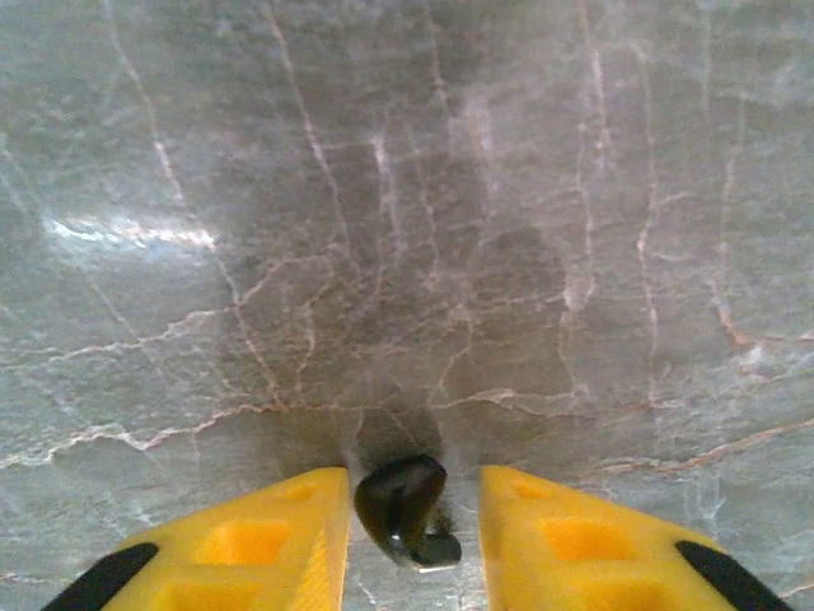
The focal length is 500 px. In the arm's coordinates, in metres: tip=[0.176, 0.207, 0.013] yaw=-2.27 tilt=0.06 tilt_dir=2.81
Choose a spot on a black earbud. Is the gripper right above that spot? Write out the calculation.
Black earbud: at (397, 497)
Where the gripper would land: (414, 488)
Gap right in the image ≈ -0.003 m
Gap up in the image ≈ 0.005 m
Image right, in the arm's axes = (cos(yaw), sin(yaw)) = (cos(-2.27), sin(-2.27)) = (-0.644, -0.765)
Image up, in the arm's axes = (-sin(yaw), cos(yaw)) = (0.765, -0.644)
Move = gap right · image right + gap up · image up = -0.003 · (-0.644, -0.765) + 0.005 · (0.765, -0.644) = (0.006, -0.001) m
New position = tip + move = (0.176, 0.207) + (0.006, -0.001) = (0.182, 0.206) m
Distance to move = √(0.006² + (-0.001)²) = 0.006 m
Lined up (within 0.02 m)? 0.006 < 0.02, so yes
